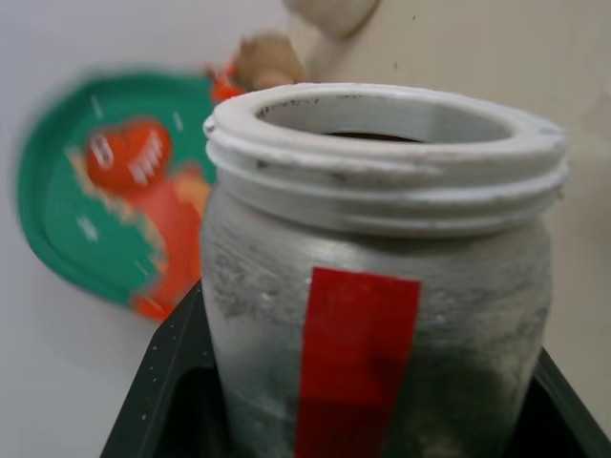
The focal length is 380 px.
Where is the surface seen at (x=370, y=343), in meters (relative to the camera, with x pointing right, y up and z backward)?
(0.010, -0.017, -0.056)

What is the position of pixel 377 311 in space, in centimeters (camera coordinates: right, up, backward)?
(1.0, -1.2, -5.5)

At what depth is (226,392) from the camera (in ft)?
0.20

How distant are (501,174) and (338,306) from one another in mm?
34

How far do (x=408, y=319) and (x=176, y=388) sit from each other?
36 mm

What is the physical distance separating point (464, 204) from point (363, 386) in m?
0.03

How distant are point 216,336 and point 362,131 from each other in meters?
0.05

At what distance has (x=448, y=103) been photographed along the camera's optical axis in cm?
7.0

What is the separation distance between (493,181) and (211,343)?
53mm

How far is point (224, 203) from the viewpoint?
60 mm

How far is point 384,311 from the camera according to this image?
55mm

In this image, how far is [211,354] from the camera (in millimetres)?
61

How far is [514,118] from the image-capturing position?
6.7 cm

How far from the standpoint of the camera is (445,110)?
7.0cm

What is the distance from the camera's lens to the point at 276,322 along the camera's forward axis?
0.06 meters

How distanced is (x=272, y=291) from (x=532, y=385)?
46 mm

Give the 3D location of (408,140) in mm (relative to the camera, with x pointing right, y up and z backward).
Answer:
(20, 18, -75)

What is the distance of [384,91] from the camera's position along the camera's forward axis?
73mm
